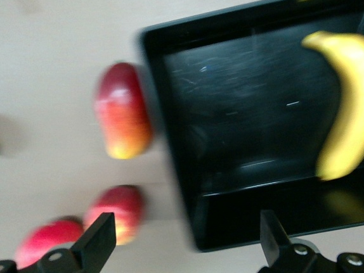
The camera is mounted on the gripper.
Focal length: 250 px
would 3.1 inches of forward travel leave the gripper short of the all-red fruit at x=47, y=243
Answer in JSON. Answer: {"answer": true}
Which direction and how far sideways to align the fingertips with the all-red fruit at x=47, y=243 (inches)? Answer in JSON. Use signs: + is right. Answer: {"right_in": -7.8}
